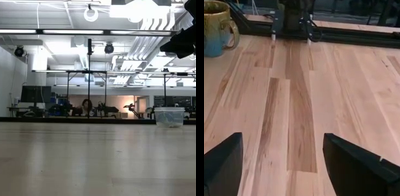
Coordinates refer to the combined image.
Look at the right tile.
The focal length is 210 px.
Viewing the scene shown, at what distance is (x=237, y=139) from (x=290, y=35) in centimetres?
56.9

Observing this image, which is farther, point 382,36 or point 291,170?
point 382,36

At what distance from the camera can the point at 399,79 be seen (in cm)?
53.8

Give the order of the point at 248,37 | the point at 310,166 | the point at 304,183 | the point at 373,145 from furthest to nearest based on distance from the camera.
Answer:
1. the point at 248,37
2. the point at 373,145
3. the point at 310,166
4. the point at 304,183

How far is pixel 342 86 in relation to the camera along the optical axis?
18.73 inches

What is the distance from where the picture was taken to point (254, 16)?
2.395ft

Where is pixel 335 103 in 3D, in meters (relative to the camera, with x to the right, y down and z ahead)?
(0.062, 0.011, 0.426)

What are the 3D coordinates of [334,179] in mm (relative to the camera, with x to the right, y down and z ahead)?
(14, 36, 95)

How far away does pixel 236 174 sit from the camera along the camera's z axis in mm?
85

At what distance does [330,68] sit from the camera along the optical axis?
533mm

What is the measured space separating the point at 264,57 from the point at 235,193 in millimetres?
475

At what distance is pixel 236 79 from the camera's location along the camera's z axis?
1.445 ft

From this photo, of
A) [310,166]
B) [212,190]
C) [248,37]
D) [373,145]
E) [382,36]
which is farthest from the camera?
[382,36]

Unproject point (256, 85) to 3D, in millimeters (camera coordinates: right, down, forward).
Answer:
(-96, -25, 430)

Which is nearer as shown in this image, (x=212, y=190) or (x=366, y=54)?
(x=212, y=190)

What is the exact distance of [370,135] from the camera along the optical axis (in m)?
0.371

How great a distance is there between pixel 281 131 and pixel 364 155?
0.270 m

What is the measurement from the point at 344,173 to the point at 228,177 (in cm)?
4.6

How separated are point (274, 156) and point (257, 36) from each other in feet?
1.425

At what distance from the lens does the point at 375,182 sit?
0.068m

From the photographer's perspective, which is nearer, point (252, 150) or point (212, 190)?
point (212, 190)

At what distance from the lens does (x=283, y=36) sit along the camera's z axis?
62.9 cm

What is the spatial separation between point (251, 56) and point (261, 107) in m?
0.197
